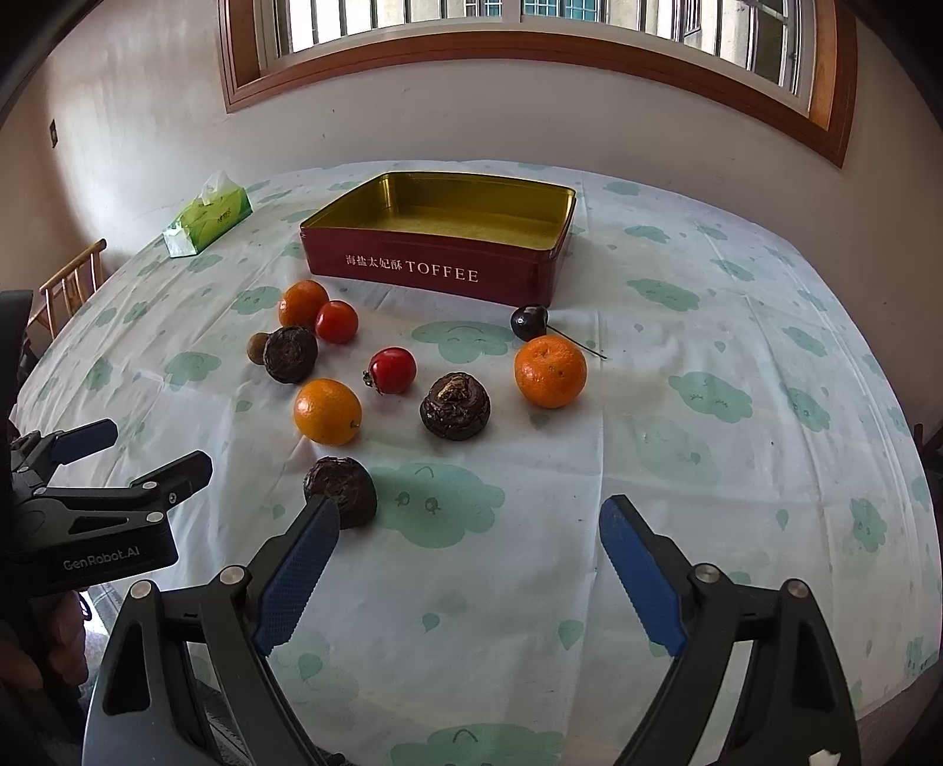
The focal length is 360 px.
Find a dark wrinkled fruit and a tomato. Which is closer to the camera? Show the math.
Dark wrinkled fruit: at (457, 405), depth: about 18.8 cm
Tomato: at (335, 325), depth: about 23.5 cm
Compare the depths: 18.8 < 23.5
Closer to the camera: dark wrinkled fruit
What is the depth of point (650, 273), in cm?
31.7
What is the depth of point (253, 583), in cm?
6.3
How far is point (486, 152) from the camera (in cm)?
64.5
